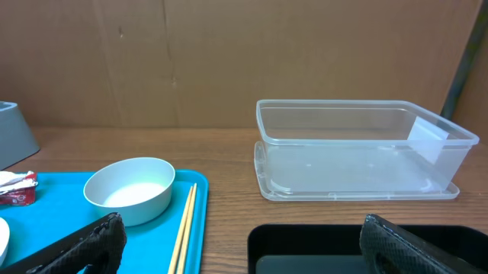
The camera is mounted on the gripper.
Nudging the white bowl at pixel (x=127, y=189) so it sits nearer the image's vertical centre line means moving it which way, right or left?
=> right
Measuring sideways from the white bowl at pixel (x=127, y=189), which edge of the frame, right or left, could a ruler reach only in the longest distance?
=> right
